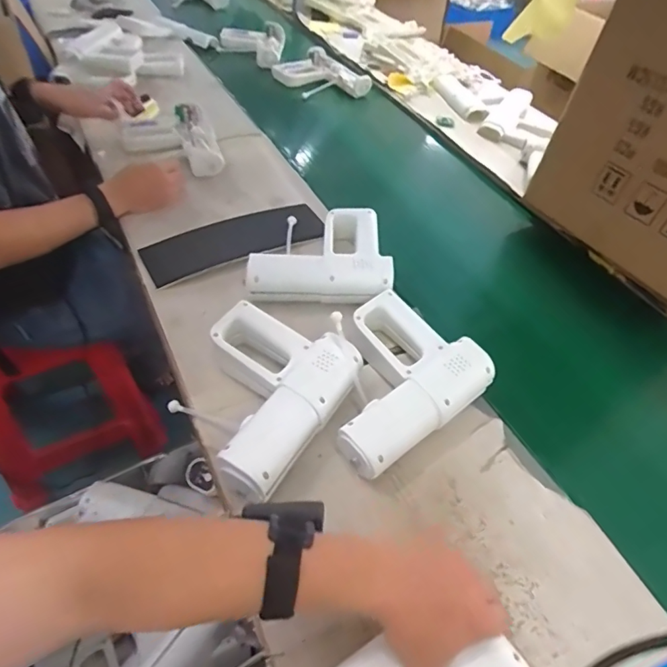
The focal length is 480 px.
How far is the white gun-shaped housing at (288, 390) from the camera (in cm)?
57.6
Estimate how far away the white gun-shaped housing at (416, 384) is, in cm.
60.0
